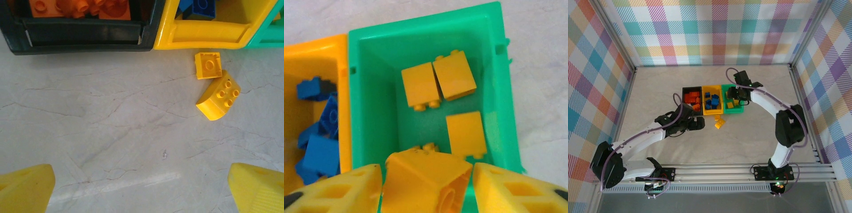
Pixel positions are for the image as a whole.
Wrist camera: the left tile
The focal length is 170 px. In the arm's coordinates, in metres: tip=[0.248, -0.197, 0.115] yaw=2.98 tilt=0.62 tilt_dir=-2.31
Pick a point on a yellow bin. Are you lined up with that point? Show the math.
Yellow bin: pixel (208, 33)
Spot straight below the gripper: (106, 145)
Error right in the picture ≈ 0.096 m
Error up in the picture ≈ 0.115 m
Picture right, in the arm's axes = (cos(yaw), sin(yaw)) = (cos(2.98), sin(2.98)) = (-0.987, 0.161)
Picture up, in the arm's axes = (-sin(yaw), cos(yaw)) = (-0.161, -0.987)
Move = error right · picture right + error up · picture up = 0.096 · (-0.987, 0.161) + 0.115 · (-0.161, -0.987) = (-0.113, -0.098) m
Target = tip + move = (0.248, -0.197) + (-0.113, -0.098) = (0.135, -0.295) m
Distance to move = √((-0.113)² + (-0.098)²) = 0.150 m
Lined up (within 0.02 m)? 0.150 ≥ 0.02, so no
